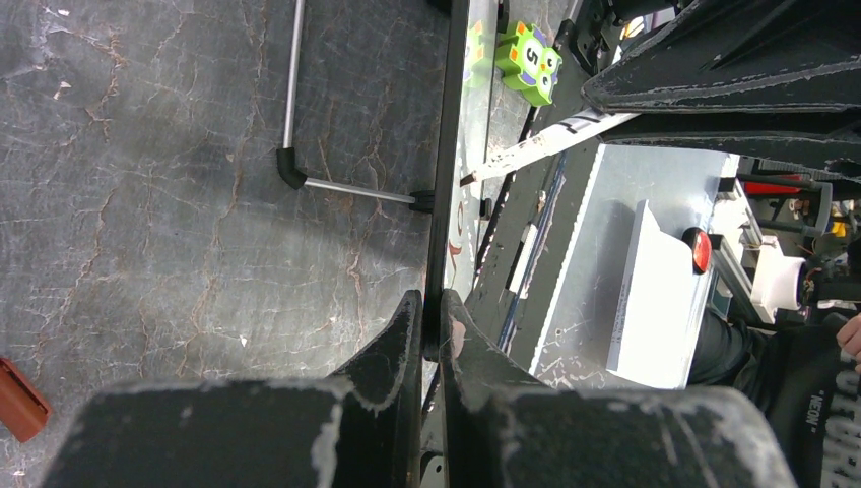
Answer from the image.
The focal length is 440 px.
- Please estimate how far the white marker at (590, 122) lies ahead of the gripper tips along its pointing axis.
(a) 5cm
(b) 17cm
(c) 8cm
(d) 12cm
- a
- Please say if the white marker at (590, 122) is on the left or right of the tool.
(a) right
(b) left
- a
